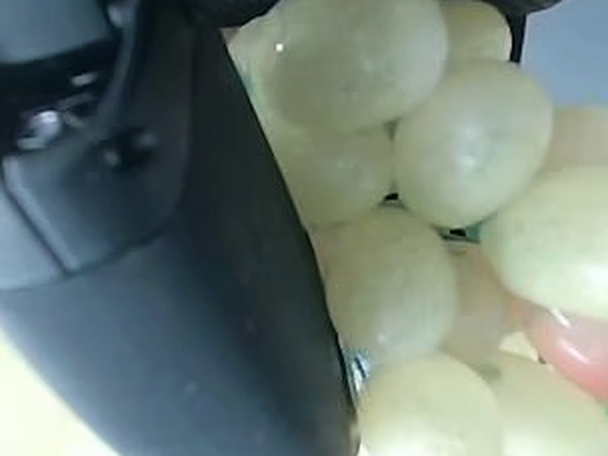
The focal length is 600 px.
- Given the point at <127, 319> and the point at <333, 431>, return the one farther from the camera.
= point at <333, 431>
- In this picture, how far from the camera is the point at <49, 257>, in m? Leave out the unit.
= 0.060
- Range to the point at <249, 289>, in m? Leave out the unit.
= 0.075
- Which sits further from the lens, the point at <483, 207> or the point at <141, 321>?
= point at <483, 207>
